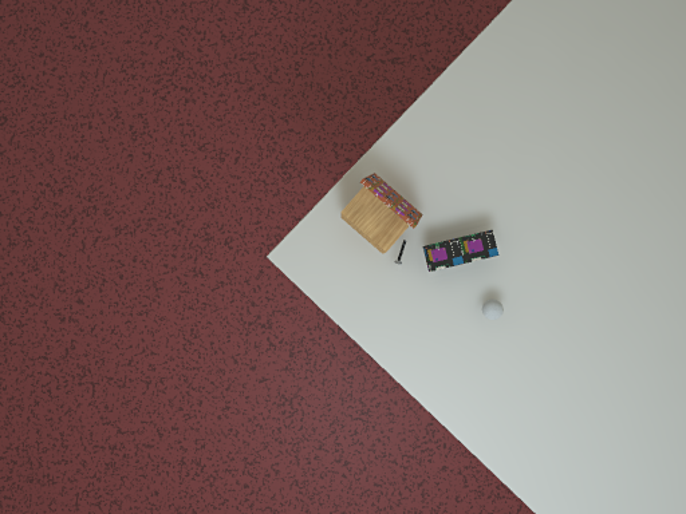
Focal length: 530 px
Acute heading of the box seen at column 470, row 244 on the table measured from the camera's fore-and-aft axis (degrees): 77 deg
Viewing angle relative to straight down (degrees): 2 deg
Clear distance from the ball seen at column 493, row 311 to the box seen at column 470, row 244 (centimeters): 8.5 cm
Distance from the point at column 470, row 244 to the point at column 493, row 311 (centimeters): 14.3 cm
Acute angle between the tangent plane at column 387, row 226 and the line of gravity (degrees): 90 deg
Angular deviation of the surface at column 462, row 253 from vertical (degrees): 90 deg
